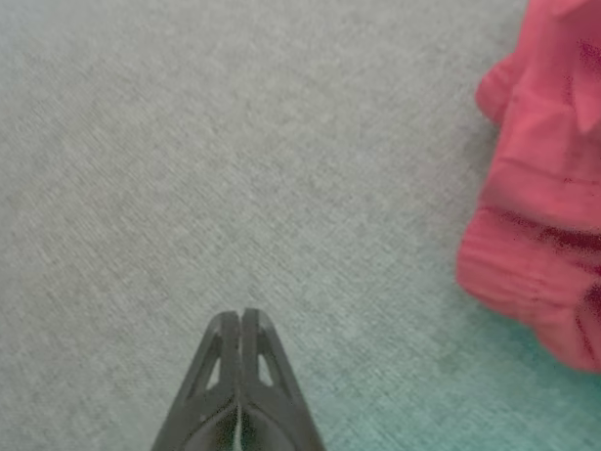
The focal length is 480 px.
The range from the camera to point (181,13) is 25.0 centimetres.
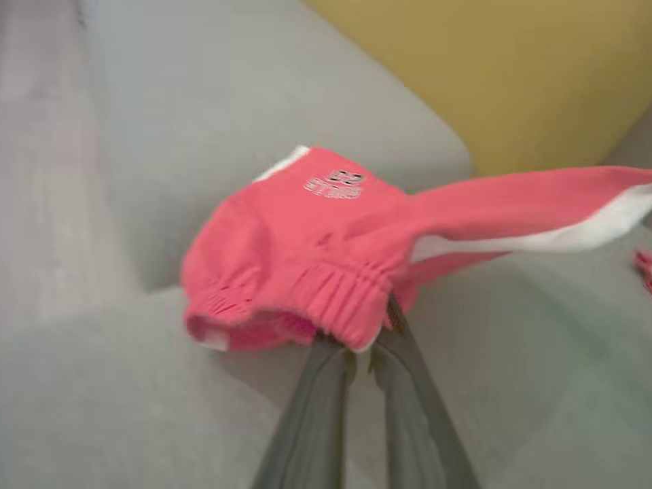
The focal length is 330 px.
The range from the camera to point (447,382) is 21.8 centimetres.
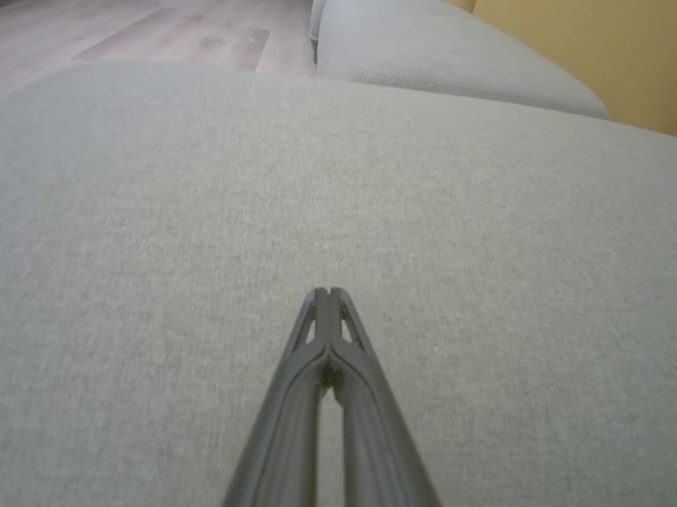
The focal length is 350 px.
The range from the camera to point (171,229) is 18.9 centimetres.
